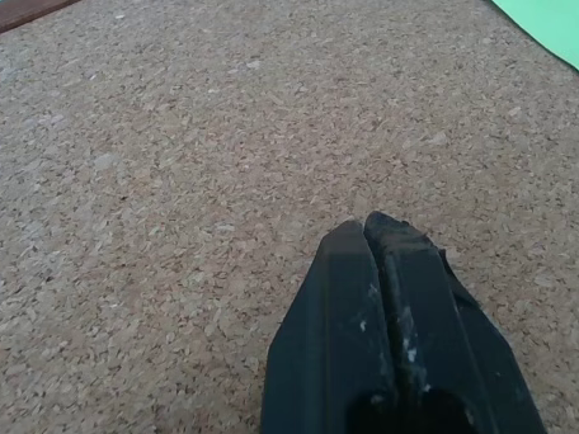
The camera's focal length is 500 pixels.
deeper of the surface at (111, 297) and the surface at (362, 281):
the surface at (111, 297)
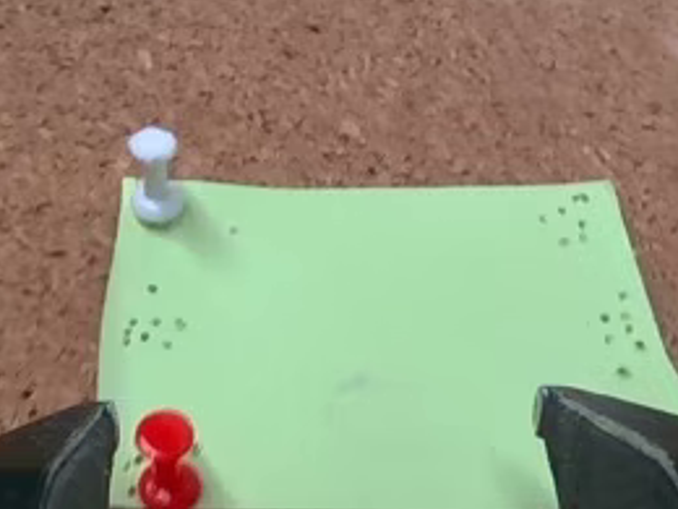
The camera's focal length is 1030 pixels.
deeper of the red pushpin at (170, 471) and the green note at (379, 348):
the green note
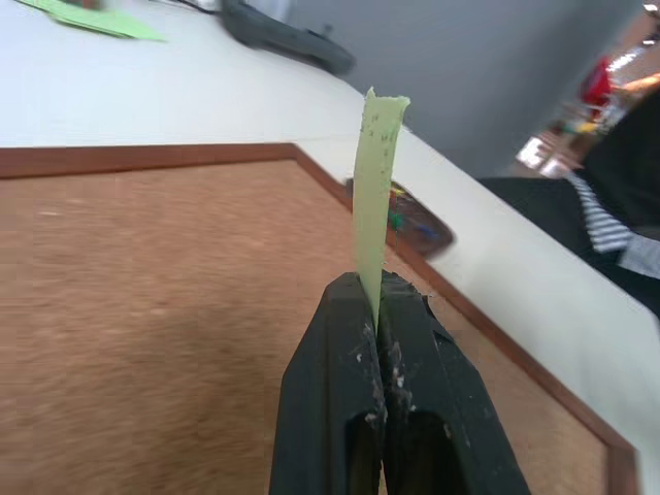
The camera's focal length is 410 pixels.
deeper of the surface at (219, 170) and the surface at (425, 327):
the surface at (219, 170)
